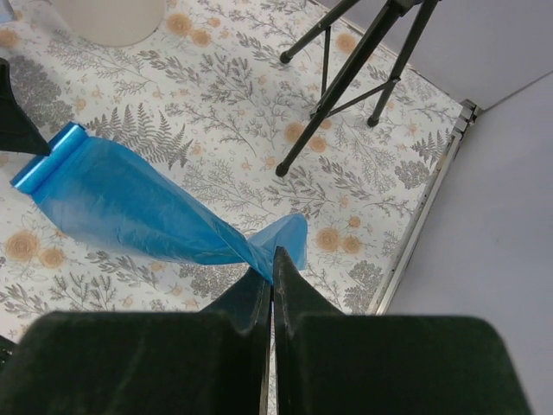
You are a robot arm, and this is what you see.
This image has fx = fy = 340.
> From where the camera stands, is the surface at x=516, y=27 or the surface at x=379, y=49 closer?
The surface at x=516, y=27.
> Estimate the true distance between the surface at x=121, y=83 and the surface at x=342, y=217.
16.0 inches.
> So how far away from us is the surface at x=342, y=217 in this picture?
22.0 inches.
> The surface at x=454, y=248 is how far from the camera?
20.2 inches.
> From where this photo was taken, how far away is the surface at x=496, y=151?
21.4 inches.
> From where this photo was taken, how far away is the surface at x=229, y=24?
22.4 inches.
> I'm checking: the surface at x=121, y=83 further than 9 inches from the camera? (yes/no)
Yes.
> What's the 3D distance the surface at x=516, y=27 to the surface at x=379, y=49?
8.2 inches.
